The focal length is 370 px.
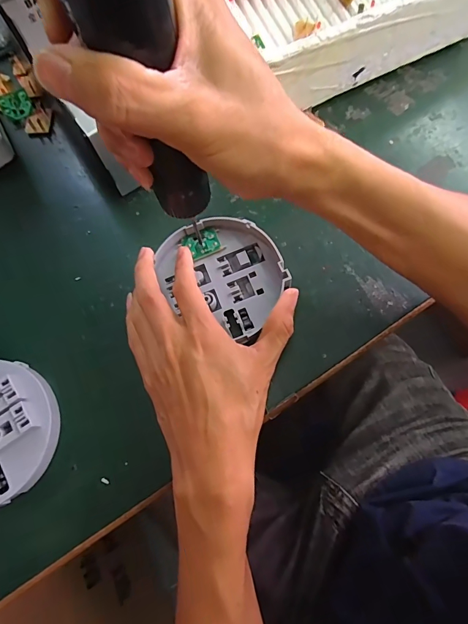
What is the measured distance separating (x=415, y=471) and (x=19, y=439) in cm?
40.9

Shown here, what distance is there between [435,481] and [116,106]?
0.459 metres

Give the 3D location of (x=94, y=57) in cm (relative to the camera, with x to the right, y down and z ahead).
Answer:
(-4.8, -8.8, 12.9)

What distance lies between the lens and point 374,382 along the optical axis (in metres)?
0.496

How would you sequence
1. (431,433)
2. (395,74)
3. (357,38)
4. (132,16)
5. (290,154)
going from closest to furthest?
(132,16) < (290,154) < (357,38) < (395,74) < (431,433)

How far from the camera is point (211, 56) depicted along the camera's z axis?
146 mm

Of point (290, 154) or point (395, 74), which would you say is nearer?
point (290, 154)

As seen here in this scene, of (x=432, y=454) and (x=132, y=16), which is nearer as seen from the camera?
(x=132, y=16)

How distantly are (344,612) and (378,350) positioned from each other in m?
0.304

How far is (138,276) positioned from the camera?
27.5 cm

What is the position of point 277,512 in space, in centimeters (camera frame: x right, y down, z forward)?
(5.2, 23.9, 44.7)

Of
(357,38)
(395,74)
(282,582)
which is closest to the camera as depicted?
(357,38)

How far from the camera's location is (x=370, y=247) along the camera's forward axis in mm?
219

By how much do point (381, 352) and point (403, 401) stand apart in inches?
2.81

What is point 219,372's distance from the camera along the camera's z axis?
24.1 cm

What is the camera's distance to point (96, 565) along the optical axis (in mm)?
663

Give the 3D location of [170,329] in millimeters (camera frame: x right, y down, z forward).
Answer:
(-43, 12, 255)

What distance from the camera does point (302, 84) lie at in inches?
12.48

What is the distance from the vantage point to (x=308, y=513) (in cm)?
43.3

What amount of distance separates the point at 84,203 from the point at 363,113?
27.2 cm

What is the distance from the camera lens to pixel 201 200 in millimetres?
238

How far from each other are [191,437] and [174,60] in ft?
0.654

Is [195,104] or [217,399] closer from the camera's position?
[195,104]
